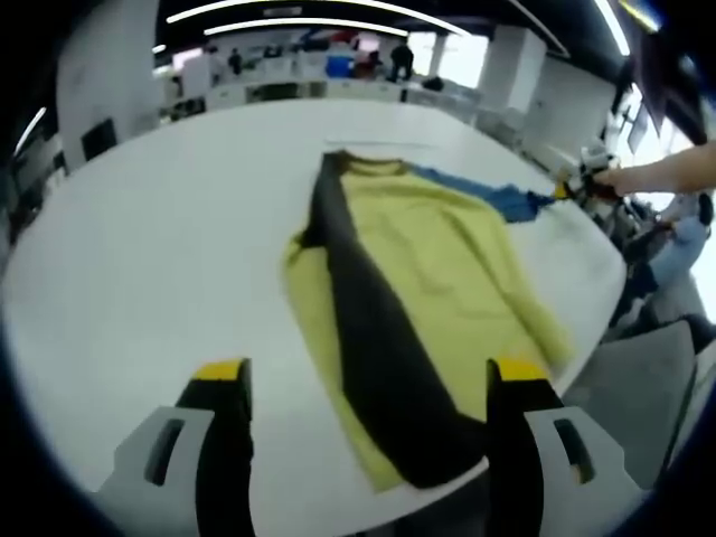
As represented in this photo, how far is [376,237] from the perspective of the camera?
0.273 meters

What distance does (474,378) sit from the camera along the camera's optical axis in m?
0.172

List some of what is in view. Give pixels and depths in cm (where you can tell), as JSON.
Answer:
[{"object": "broad black panel", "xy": [376, 336], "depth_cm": 16.8}, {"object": "grey chair", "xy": [649, 380]}, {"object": "yellow garment", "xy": [448, 257], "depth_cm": 26.7}, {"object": "white table", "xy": [169, 245], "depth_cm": 22.1}]

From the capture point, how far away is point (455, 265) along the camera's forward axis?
26.0 cm

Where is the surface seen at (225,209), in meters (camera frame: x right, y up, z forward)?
(-0.194, 0.070, 0.279)

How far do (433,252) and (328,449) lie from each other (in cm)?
22.6

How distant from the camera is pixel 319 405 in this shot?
148 millimetres

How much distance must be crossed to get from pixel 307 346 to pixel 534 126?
217.58 inches

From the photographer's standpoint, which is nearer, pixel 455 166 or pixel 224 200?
pixel 224 200

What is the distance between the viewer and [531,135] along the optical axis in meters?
3.551

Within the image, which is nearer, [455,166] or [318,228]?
[318,228]

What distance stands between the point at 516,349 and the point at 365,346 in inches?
6.18

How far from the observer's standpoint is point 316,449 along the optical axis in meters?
0.124

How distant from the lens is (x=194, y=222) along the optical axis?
255mm

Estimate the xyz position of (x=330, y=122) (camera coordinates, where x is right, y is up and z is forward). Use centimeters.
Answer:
(-10.4, 39.2, 58.8)

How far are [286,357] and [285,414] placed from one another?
0.047m

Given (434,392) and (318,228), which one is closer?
(434,392)

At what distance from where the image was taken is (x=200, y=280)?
0.200 metres
